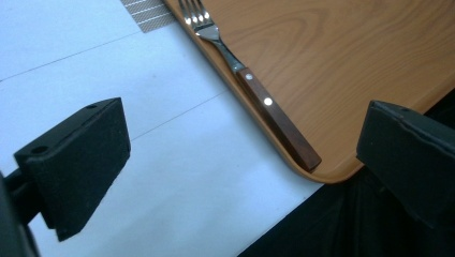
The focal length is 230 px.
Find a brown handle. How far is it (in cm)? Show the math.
Position in the image: (304, 154)
Opposite edges: (237, 71), (314, 168)
Span in the image = √((314 - 237)² + (168 - 71)²) = 124 px
True span ≈ 10.0 cm
Distance from the camera = focal length × true span / span in the image = 230 × 10.0 / 124 = 18.5 cm
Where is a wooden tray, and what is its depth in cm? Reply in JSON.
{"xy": [337, 54], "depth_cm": 23.2}
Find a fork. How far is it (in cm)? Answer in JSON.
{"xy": [196, 16], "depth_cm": 22.2}
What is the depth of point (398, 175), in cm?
7.2
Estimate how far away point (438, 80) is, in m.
0.239
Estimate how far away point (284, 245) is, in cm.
15.4
